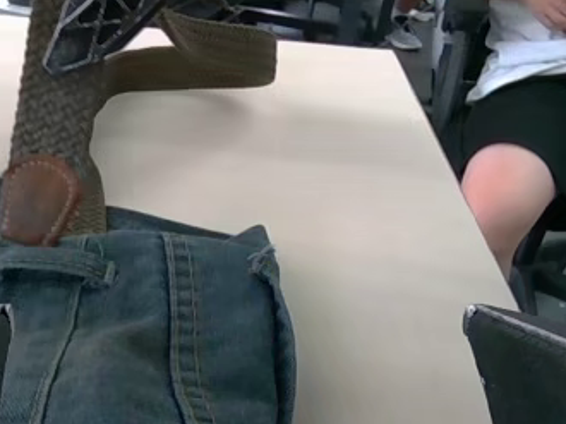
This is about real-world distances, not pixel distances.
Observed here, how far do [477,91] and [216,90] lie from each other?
0.94 m

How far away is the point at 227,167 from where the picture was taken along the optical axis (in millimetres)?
414

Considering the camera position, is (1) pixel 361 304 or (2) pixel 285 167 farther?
(2) pixel 285 167

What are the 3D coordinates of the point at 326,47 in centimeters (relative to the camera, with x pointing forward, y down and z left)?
(64.4, -14.8, -3.6)

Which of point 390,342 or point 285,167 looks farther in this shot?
point 285,167

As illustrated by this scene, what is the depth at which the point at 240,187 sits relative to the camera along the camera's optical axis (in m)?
0.39

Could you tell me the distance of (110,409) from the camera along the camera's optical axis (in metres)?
0.19

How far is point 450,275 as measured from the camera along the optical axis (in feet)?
1.15

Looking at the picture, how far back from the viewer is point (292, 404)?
9.43 inches

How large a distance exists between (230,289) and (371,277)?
89 millimetres

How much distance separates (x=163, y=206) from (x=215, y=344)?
0.14 m

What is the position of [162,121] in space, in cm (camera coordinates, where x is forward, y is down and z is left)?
(45.9, -6.2, 8.2)

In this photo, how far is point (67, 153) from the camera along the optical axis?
0.29 meters

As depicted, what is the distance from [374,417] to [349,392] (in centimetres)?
1.5

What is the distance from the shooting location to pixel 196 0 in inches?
12.15

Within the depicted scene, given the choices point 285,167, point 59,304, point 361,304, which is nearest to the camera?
point 59,304

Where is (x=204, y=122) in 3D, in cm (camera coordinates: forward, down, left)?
(46.5, -6.0, 5.4)

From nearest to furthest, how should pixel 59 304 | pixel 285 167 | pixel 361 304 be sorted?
pixel 59 304 → pixel 361 304 → pixel 285 167

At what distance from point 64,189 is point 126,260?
1.70 inches

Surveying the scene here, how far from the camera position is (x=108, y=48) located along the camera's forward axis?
0.29 metres

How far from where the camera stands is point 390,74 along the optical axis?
1.967 ft

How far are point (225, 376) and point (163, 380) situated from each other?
0.082ft
